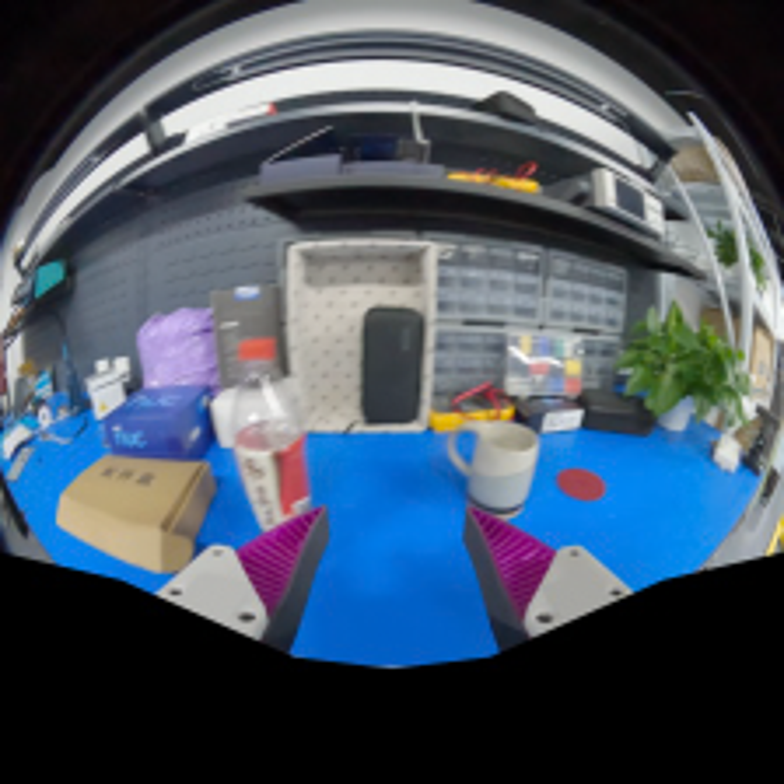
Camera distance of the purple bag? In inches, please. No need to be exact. 20 inches
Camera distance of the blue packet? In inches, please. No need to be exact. 14 inches
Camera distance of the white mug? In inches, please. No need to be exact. 13 inches
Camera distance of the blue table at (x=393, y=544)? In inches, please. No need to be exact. 12 inches
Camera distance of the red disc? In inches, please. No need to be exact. 16 inches
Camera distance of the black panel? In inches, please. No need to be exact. 21 inches
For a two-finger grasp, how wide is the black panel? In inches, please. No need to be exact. 4 inches
